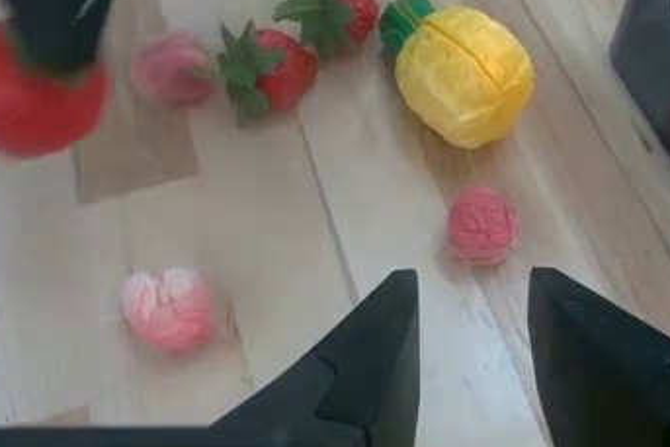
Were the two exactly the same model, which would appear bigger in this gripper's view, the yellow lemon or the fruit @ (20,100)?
The fruit

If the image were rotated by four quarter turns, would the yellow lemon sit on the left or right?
Right

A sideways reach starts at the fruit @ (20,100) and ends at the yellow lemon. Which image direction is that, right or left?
Right

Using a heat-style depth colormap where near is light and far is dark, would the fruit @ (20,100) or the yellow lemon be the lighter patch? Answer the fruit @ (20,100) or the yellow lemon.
The fruit

